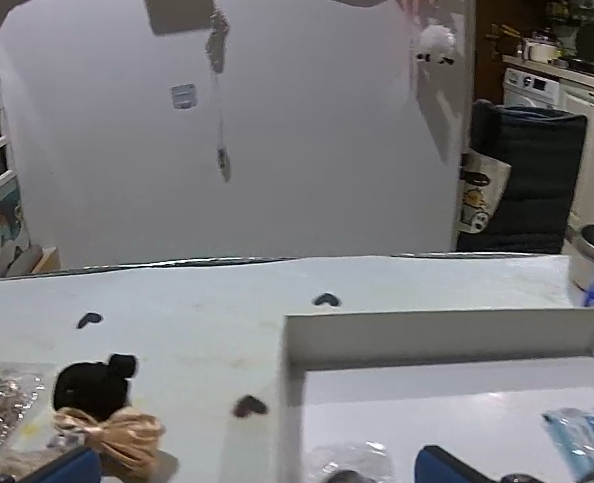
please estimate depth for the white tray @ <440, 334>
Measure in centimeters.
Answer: 42.0 centimeters
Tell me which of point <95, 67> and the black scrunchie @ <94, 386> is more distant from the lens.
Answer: Point <95, 67>
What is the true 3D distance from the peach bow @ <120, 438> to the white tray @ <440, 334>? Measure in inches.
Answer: 11.2 inches
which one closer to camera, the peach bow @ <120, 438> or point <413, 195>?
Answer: The peach bow @ <120, 438>
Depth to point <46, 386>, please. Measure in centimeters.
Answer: 40.0 centimeters
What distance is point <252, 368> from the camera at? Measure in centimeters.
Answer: 42.6 centimeters
